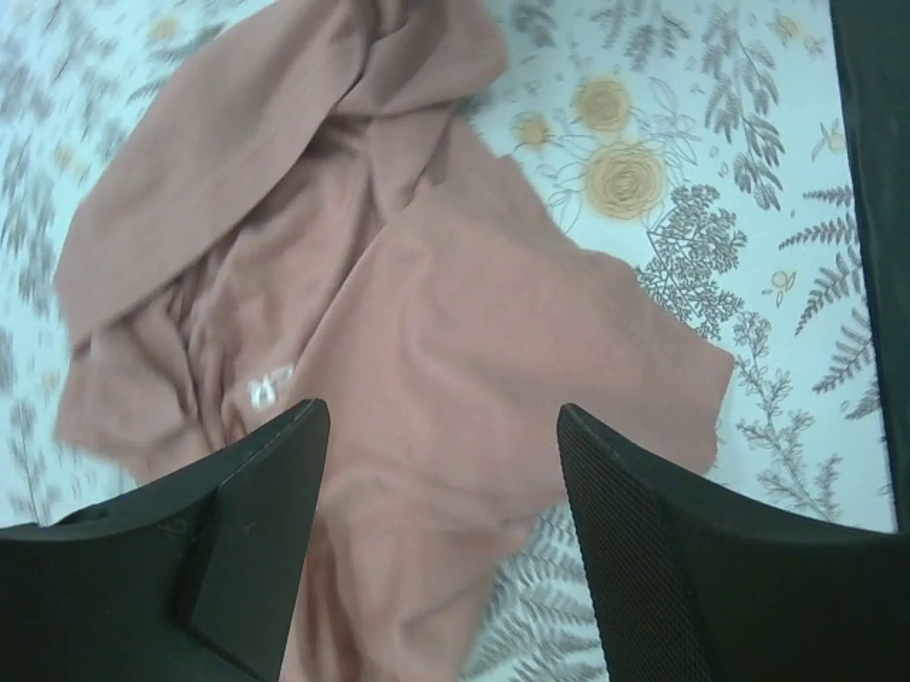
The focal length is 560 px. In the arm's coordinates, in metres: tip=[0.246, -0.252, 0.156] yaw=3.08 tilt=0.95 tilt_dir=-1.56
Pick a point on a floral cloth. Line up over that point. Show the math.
Floral cloth: at (674, 128)
Going straight down, the gripper lands at: (464, 402)
Error right in the image ≈ 0.105 m
Error up in the image ≈ 0.139 m
Image right, in the arm's axes = (cos(yaw), sin(yaw)) = (cos(3.08), sin(3.08)) = (-0.998, 0.062)
Image up, in the arm's axes = (-sin(yaw), cos(yaw)) = (-0.062, -0.998)
Move = error right · image right + error up · image up = 0.105 · (-0.998, 0.062) + 0.139 · (-0.062, -0.998) = (-0.113, -0.132) m
New position = tip + move = (0.246, -0.252) + (-0.113, -0.132) = (0.133, -0.384) m
Length of the move = √((-0.113)² + (-0.132)²) = 0.174 m
Lined up to begin with (within 0.02 m)? 0.174 ≥ 0.02, so no
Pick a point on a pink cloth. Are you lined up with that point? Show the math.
Pink cloth: at (302, 230)
Going straight down, the gripper lands at: (464, 402)
Error right in the image ≈ -0.091 m
Error up in the image ≈ 0.091 m
Image right, in the arm's axes = (cos(yaw), sin(yaw)) = (cos(3.08), sin(3.08)) = (-0.998, 0.062)
Image up, in the arm's axes = (-sin(yaw), cos(yaw)) = (-0.062, -0.998)
Move = error right · image right + error up · image up = -0.091 · (-0.998, 0.062) + 0.091 · (-0.062, -0.998) = (0.085, -0.096) m
New position = tip + move = (0.246, -0.252) + (0.085, -0.096) = (0.331, -0.348) m
Length of the move = √(0.085² + (-0.096)²) = 0.128 m
Lined up (within 0.02 m)? 0.128 ≥ 0.02, so no
